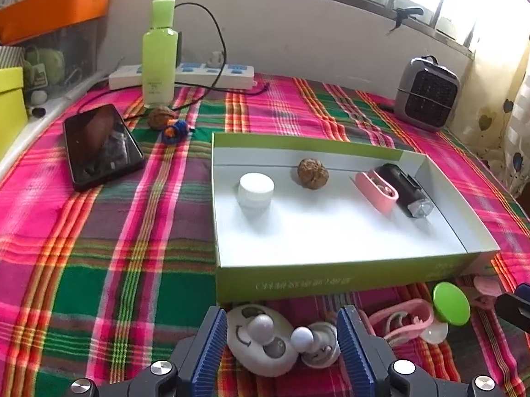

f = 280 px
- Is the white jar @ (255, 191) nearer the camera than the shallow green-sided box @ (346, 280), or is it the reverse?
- Should be the shallow green-sided box.
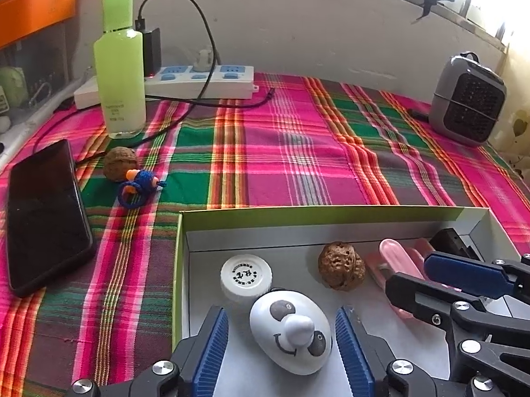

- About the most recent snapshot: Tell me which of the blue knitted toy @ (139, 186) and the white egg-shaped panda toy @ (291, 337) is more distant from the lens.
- The blue knitted toy lies farther out.
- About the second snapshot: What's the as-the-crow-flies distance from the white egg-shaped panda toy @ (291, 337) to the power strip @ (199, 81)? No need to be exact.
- Close to 313 mm.
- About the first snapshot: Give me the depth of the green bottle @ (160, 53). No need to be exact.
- 275 mm, roughly.
